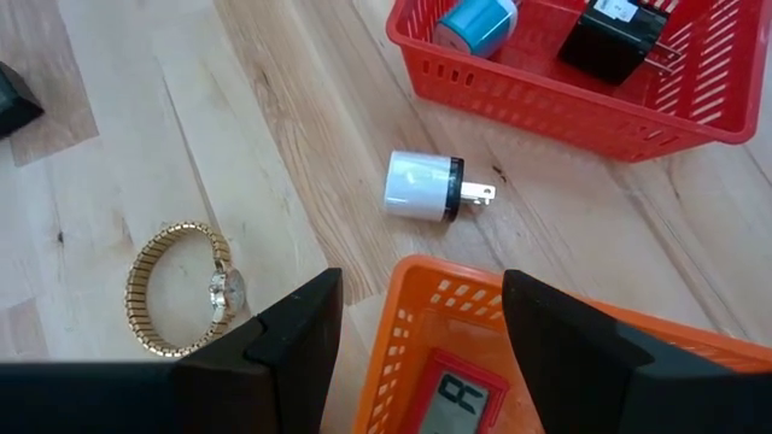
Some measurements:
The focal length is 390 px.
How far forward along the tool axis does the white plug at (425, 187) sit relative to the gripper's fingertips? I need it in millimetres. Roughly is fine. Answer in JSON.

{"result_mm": 74}

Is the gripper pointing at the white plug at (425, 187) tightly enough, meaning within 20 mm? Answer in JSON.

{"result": true}

